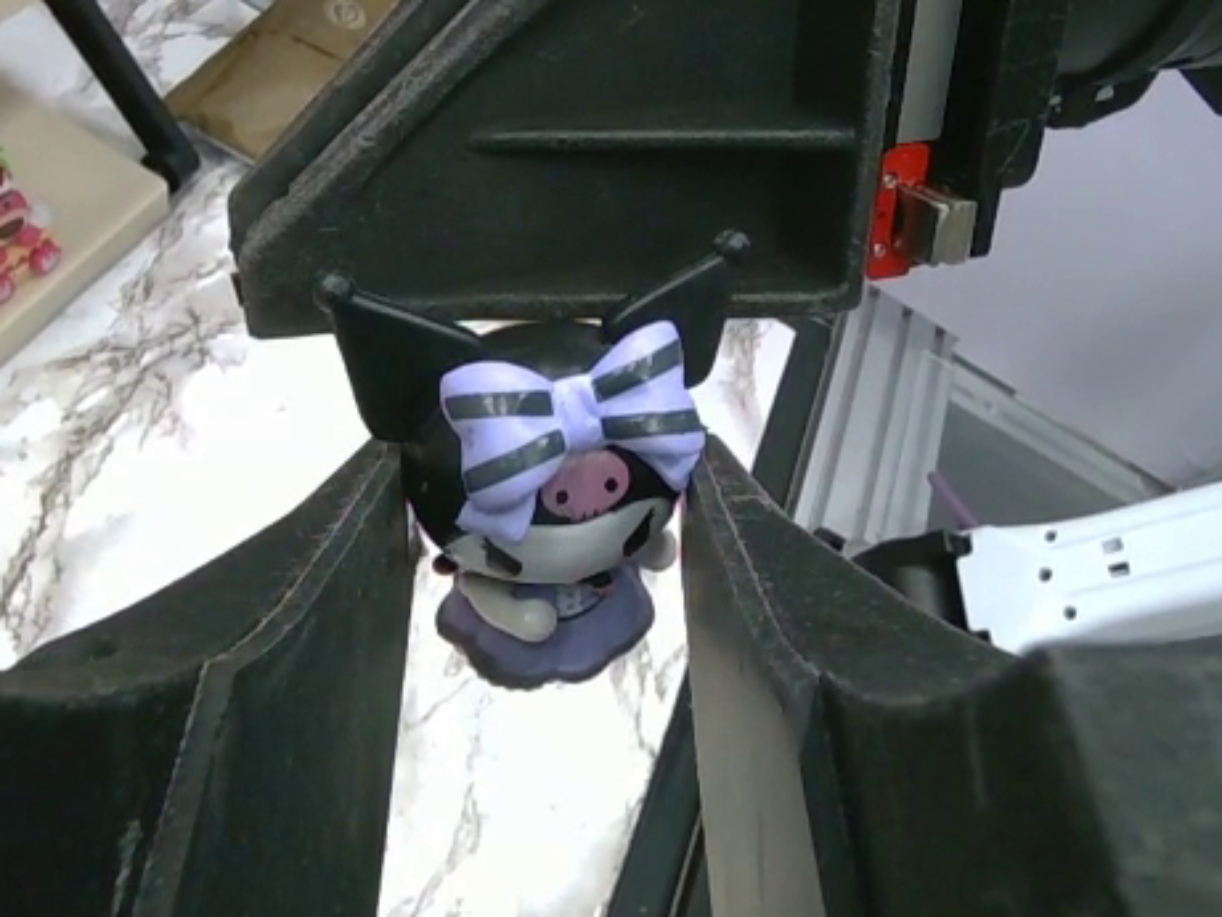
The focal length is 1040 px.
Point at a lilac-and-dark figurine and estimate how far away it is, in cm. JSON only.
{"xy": [550, 438], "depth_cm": 11.9}
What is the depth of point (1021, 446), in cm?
76.1
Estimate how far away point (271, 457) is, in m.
0.533
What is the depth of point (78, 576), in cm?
46.7
